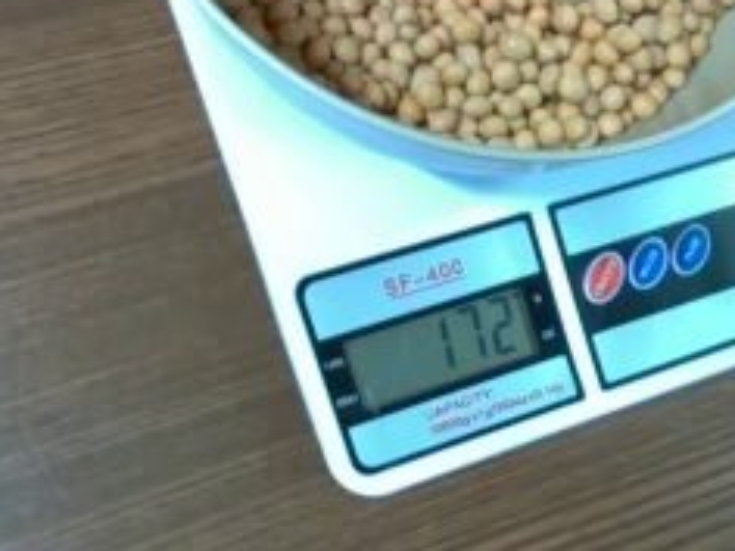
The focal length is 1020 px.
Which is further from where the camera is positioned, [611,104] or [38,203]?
[38,203]

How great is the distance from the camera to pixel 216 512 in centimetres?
28.7

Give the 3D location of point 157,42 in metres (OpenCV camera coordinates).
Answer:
(-0.056, -0.065, 0.310)

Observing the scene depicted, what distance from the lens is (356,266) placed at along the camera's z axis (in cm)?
28.1

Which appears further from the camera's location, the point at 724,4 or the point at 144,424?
the point at 144,424

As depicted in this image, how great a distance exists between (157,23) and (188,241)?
63mm

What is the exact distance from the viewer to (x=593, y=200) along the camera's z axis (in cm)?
28.8

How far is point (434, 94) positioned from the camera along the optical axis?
0.860 feet

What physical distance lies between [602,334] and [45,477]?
155 mm

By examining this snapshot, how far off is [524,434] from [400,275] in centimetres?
5.6

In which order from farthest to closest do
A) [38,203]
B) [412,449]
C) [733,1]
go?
1. [38,203]
2. [412,449]
3. [733,1]

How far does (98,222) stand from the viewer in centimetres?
30.0

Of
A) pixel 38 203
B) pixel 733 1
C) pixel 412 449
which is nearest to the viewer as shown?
pixel 733 1

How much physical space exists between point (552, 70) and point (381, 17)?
1.77 inches

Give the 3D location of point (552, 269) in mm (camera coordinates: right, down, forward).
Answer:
(53, -2, 286)

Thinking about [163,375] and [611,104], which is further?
[163,375]

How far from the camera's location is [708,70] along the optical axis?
251 mm

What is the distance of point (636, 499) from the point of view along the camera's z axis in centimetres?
29.4

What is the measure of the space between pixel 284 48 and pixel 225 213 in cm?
5.4

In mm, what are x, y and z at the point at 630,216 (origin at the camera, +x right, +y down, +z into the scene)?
(76, -18, 289)

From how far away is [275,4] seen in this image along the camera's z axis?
269 mm

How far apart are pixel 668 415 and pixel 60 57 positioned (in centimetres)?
20.0

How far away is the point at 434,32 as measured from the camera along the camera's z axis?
0.868ft
